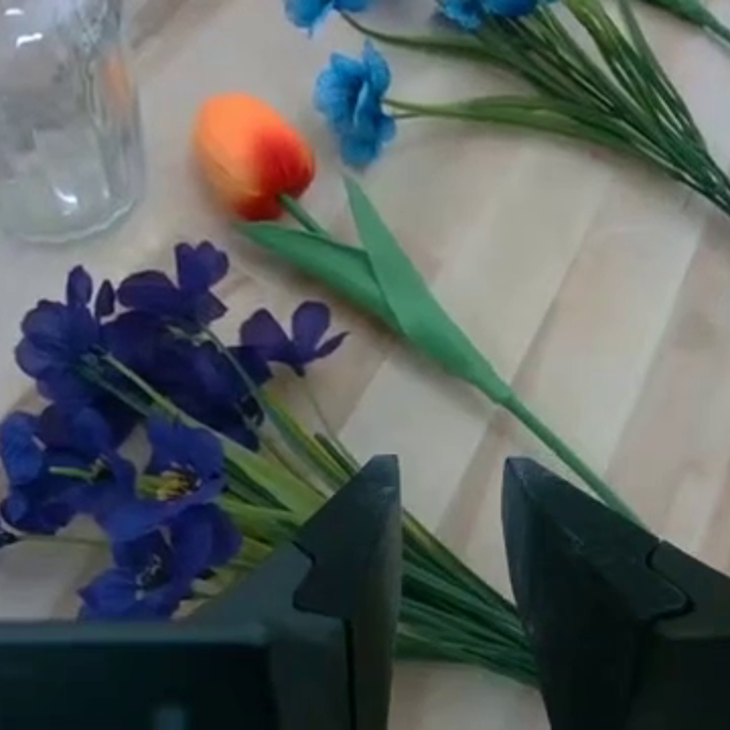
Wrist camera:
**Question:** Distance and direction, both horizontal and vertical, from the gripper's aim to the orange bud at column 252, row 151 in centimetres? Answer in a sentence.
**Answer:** Lining up the fingers on the orange bud at column 252, row 151 means moving them 6 cm to the left and 5 cm up.

